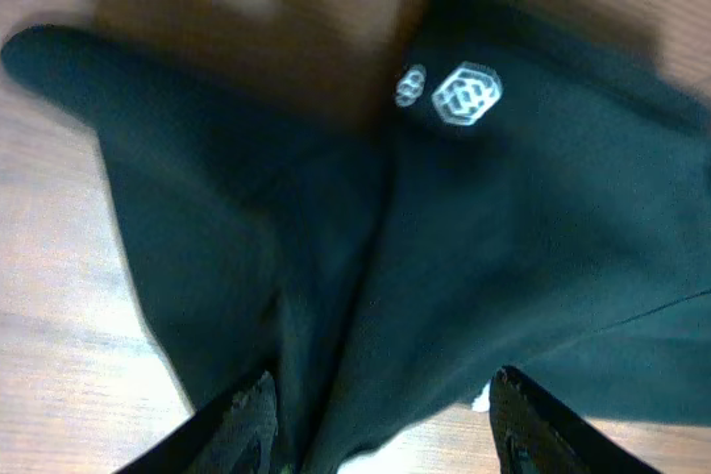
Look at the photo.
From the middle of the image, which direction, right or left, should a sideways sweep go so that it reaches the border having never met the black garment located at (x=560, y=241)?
left

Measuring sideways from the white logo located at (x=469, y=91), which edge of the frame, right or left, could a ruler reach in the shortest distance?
right

